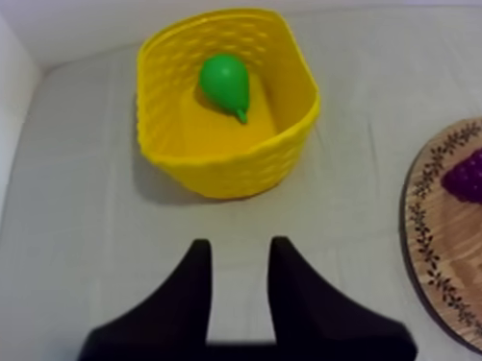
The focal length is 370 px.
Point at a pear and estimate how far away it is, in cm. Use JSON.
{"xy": [225, 85], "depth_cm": 46.9}
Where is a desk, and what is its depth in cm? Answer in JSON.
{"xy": [85, 251], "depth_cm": 45.4}
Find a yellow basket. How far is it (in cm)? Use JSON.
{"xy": [229, 173], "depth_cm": 37.7}
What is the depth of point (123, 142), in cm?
53.0
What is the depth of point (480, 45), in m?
0.518
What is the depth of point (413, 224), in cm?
39.1
